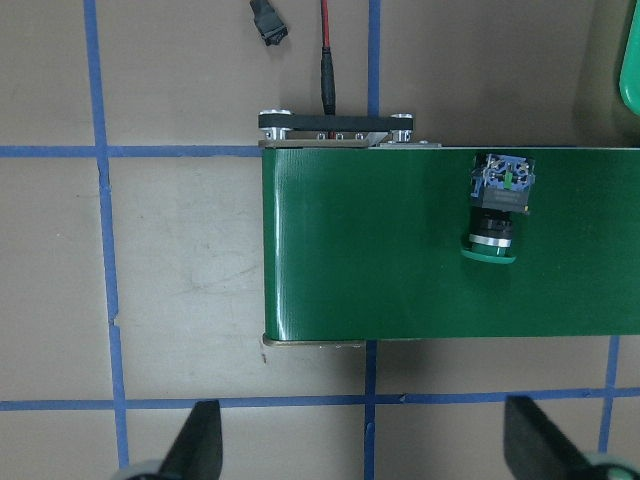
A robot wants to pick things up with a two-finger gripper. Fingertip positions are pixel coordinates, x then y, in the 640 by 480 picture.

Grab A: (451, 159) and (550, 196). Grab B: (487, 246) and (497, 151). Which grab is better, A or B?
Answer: A

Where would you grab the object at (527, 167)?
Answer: [[458, 203], [528, 214]]

